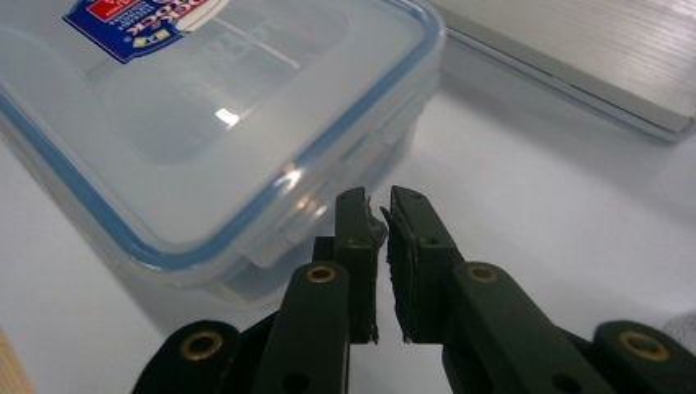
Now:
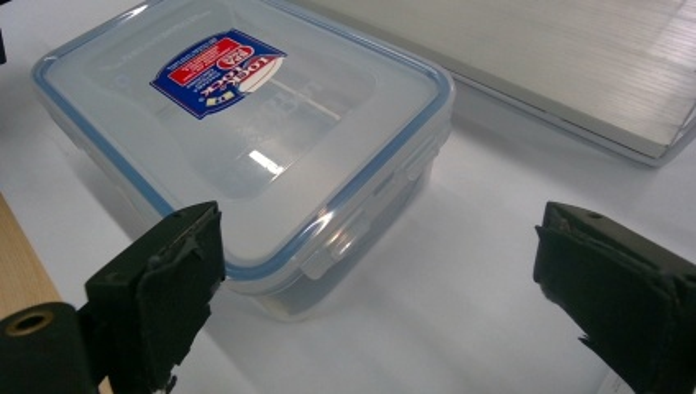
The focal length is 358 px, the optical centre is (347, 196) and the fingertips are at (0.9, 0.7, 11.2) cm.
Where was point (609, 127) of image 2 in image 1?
[625, 95]
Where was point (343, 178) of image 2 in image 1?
[304, 139]
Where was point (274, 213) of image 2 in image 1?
[215, 184]
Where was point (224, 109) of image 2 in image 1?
[155, 51]
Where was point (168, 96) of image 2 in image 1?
[84, 33]
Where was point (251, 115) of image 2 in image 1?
[190, 60]
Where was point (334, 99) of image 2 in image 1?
[293, 42]
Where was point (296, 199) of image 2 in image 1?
[243, 166]
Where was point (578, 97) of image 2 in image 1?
[591, 59]
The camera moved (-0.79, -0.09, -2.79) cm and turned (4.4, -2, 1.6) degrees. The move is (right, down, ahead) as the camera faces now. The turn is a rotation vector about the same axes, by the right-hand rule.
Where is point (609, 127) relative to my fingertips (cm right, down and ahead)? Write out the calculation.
Match in image 1: (625, 95)
Lens distortion: small
Without the rotation = (625, 95) rotated by (-4.4, 2, -1.6) degrees = (637, 114)
Disparity in x = 637 - 609 = 28 px
Pixels from centre = 637 - 347 = 290 px
Depth = (focal length · move right - pixels from centre · move ahead) / disparity = (358 · (-0.79) - 290 · (-2.79)) / 28 = (-282.82 - (-809.1)) / 28 = 526.28 / 28 = 18.8 cm
Right of the camera ≈ 13.9 cm
Down from the camera ≈ -3.7 cm
Offset = (right, down, depth) - fingertips = (13.9, -3.7, 18.8) - (0.9, 0.7, 11.2) = (13.0, -4.4, 7.6) cm
If I closed now, would that point be between the fingertips? no
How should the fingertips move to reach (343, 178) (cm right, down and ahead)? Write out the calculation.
Match in image 1: (304, 139)
Lens distortion: small
Without the rotation = (304, 139) rotated by (-4.4, 2, -1.6) degrees = (316, 168)
Disparity in x = 316 - 343 = -27 px
Pixels from centre = 316 - 347 = -31 px
Depth = (focal length · move right - pixels from centre · move ahead) / disparity = (358 · (-0.79) - (-31) · (-2.79)) / (-27) = (-282.82 - 86.49) / (-27) = -369.31 / (-27) = 13.7 cm
Right of the camera = (x - centre x) · depth / focal length = (343 - 347) · 13.7 / 358 = -0.2 cm
Down from the camera = (y - centre y) · depth / focal length = (178 - 196) · 13.7 / 358 = -0.7 cm
Offset = (right, down, depth) - fingertips = (-0.2, -0.7, 13.7) - (0.9, 0.7, 11.2) = (-1.1, -1.4, 2.5) cm
If I closed now, would that point be between the fingertips? no
